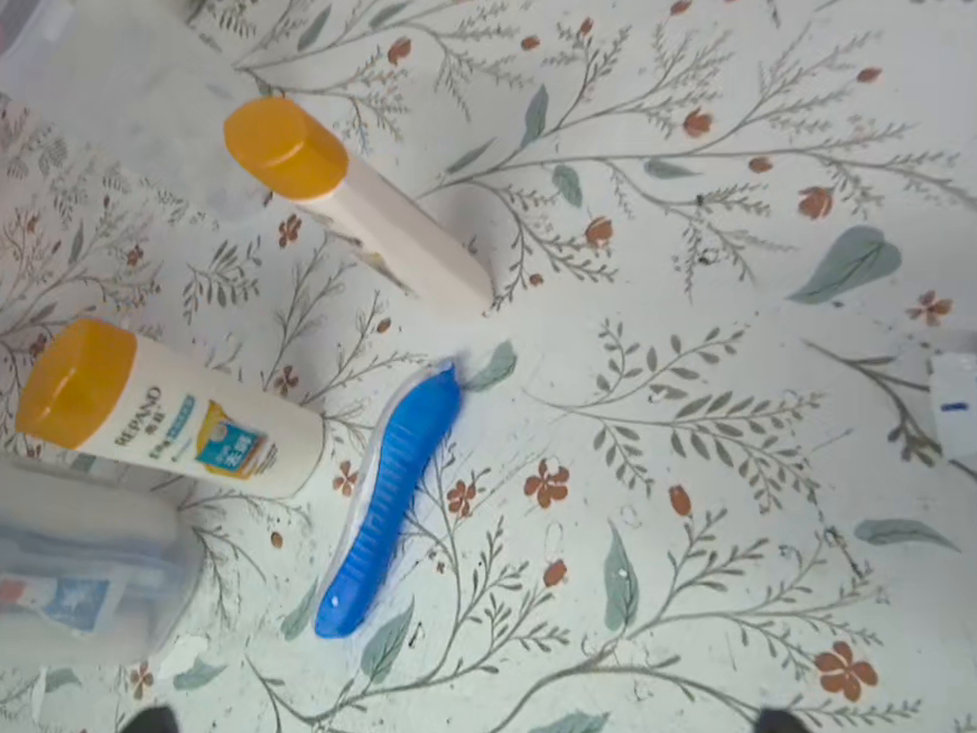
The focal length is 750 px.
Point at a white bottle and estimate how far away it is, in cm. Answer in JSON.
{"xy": [282, 144], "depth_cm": 22.3}
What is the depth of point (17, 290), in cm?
52.3
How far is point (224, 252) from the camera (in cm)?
41.9
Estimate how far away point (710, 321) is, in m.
0.264
